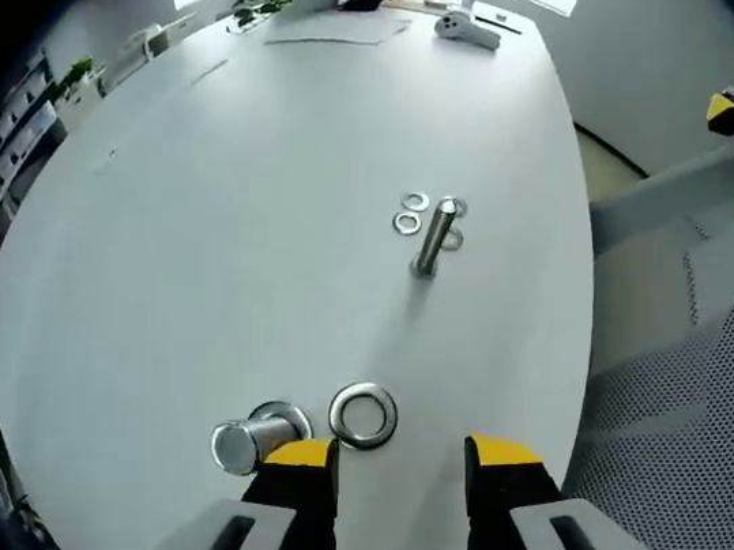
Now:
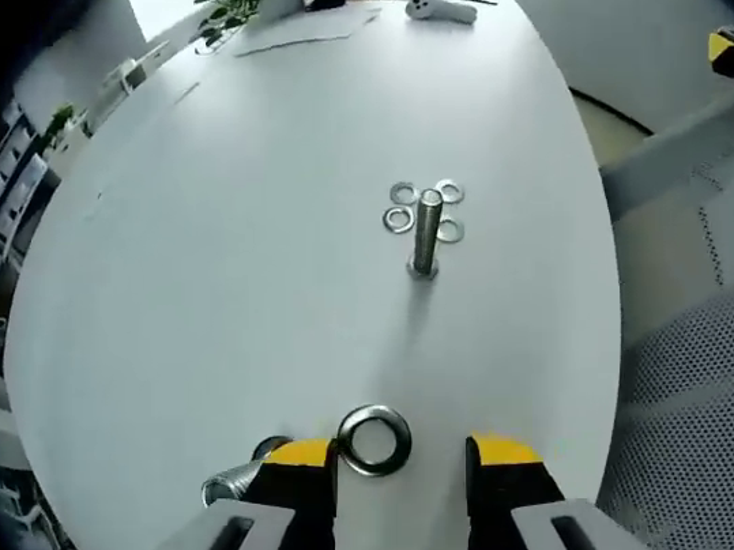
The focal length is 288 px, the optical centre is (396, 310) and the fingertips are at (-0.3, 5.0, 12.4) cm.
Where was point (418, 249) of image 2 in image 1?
[424, 251]
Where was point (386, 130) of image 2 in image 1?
[403, 140]
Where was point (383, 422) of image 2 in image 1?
[372, 399]
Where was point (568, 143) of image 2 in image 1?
[564, 176]
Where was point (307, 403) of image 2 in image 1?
[303, 378]
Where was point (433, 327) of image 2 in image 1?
[429, 321]
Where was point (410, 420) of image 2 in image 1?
[398, 401]
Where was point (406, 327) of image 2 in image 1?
[403, 318]
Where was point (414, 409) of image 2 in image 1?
[404, 392]
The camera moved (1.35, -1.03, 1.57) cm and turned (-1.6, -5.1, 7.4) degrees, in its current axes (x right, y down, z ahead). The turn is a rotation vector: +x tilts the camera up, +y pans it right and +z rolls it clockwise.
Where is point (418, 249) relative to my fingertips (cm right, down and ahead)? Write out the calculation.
Same point in image 1: (424, 251)
Lens distortion: small
Without the rotation = (424, 251) rotated by (1.6, 5.1, -7.4) degrees = (442, 237)
Disparity in x = 442 − 418 = 24 px
Pixels from centre = 442 − 396 = 46 px
Depth = (focal length × move right − pixels from centre × move ahead) / disparity = (288 × 1.35 − 46 × 1.57) / 24 = (388.8 − 72.22) / 24 = 316.58 / 24 = 13.2 cm
Right of the camera = (x − centre x) × depth / focal length = (418 − 396) × 13.2 / 288 = 1.0 cm
Down from the camera = (y − centre y) × depth / focal length = (249 − 310) × 13.2 / 288 = -2.8 cm
Offset = (right, down, depth) − fingertips = (1.0, -2.8, 13.2) − (-0.3, 5.0, 12.4) = (1.3, -7.8, 0.8) cm
Between the fingers? no
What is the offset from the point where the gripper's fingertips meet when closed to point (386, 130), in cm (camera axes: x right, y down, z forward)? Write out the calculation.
Same point in image 1: (403, 140)
Lens distortion: large, but it mostly cancels out here
Without the rotation = (403, 140) rotated by (1.6, 5.1, -7.4) degrees = (406, 127)
Disparity in x = 406 − 386 = 20 px
Pixels from centre = 406 − 396 = 10 px
Depth = (focal length × move right − pixels from centre × move ahead) / disparity = (288 × 1.35 − 10 × 1.57) / 20 = (388.8 − 15.7) / 20 = 373.1 / 20 = 18.7 cm
Right of the camera ≈ -0.8 cm
Down from the camera ≈ -13.7 cm
Offset = (right, down, depth) − fingertips = (-0.8, -13.7, 18.7) − (-0.3, 5.0, 12.4) = (-0.5, -18.7, 6.3) cm
Between the fingers? no
